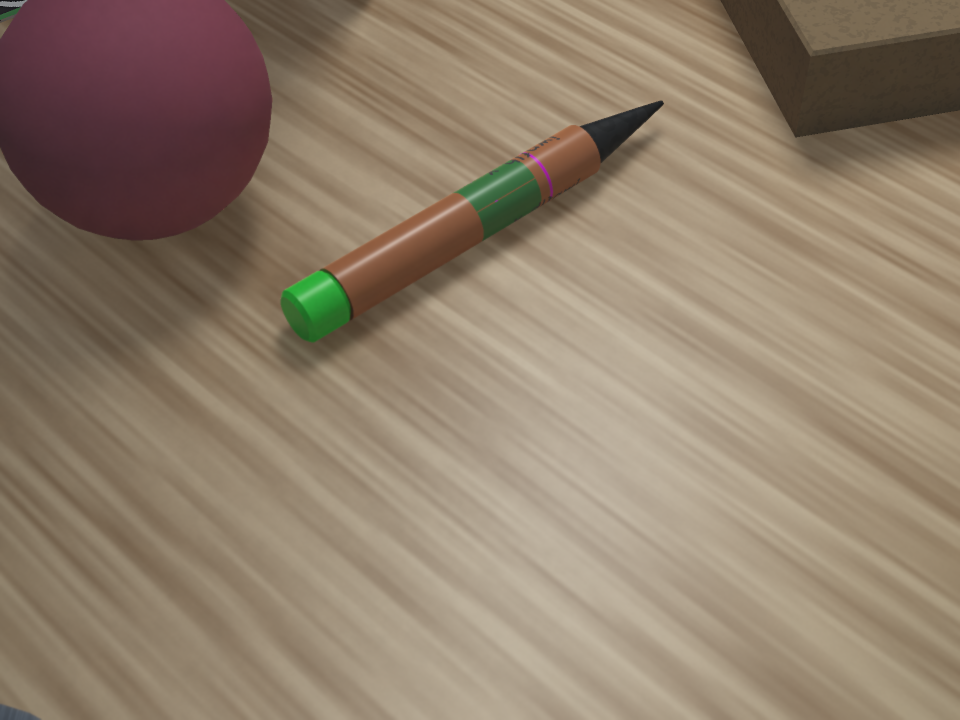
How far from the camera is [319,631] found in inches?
9.41

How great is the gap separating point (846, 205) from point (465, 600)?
0.419ft

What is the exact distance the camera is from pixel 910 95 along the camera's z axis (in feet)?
1.03

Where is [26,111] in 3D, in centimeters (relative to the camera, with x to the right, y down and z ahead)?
(-8.7, -4.7, 26.4)

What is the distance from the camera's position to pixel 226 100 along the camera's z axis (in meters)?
0.27

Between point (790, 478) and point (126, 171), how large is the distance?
13.8cm

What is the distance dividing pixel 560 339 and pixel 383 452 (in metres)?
0.04

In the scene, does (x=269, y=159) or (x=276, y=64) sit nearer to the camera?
(x=269, y=159)

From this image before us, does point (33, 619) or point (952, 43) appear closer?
point (33, 619)

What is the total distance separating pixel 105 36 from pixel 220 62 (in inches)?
0.87

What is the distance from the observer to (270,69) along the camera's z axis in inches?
13.36

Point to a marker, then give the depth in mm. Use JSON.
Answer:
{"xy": [454, 224], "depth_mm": 287}

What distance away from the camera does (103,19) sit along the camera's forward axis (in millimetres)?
262

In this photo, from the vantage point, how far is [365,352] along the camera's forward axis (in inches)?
11.01

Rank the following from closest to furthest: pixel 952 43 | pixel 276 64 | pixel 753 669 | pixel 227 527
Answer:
1. pixel 753 669
2. pixel 227 527
3. pixel 952 43
4. pixel 276 64

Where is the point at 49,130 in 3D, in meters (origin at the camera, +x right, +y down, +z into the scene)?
(-0.082, -0.044, 0.263)

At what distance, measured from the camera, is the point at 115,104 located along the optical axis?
0.26 meters

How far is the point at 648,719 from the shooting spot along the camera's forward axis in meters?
0.23
